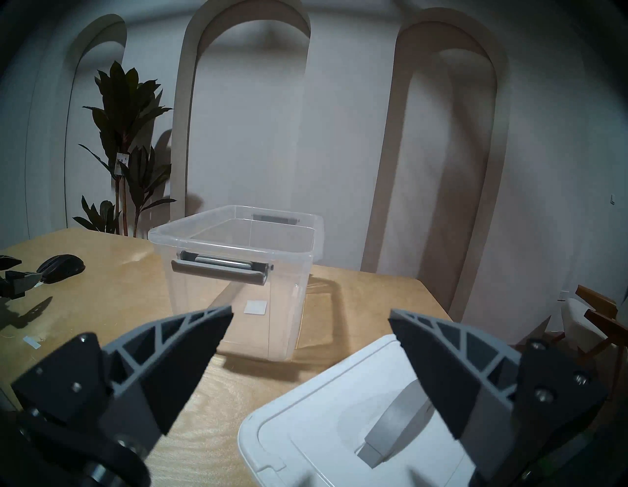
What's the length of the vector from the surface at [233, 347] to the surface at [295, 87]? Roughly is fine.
approx. 1.6 meters
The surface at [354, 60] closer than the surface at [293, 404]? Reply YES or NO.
NO
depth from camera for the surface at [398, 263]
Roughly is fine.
approx. 1.7 meters
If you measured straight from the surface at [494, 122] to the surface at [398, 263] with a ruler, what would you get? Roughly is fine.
approx. 1.2 meters
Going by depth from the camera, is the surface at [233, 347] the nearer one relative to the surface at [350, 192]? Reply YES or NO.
YES
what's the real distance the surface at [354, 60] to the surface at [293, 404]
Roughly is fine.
approx. 1.6 meters
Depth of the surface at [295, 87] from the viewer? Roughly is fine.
approx. 1.5 meters
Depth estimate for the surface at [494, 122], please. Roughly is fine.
approx. 1.5 meters
